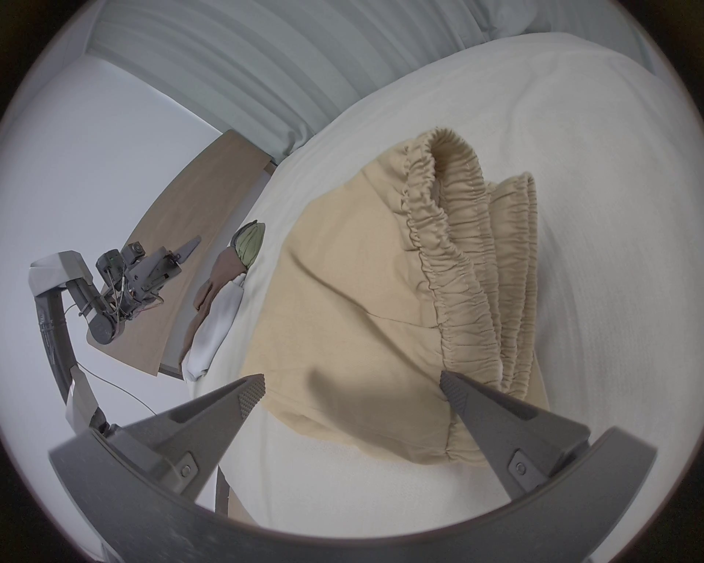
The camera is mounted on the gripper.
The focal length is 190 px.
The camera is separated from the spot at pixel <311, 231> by 8.4 inches.
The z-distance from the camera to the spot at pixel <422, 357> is 3.9 inches.
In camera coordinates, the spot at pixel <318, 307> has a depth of 5.5 inches.
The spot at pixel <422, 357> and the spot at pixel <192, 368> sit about 20.6 inches from each other.
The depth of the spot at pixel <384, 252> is 5.4 inches.
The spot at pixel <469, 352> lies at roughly 3.2 inches from the camera.
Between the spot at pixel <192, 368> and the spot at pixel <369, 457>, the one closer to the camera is the spot at pixel <369, 457>.
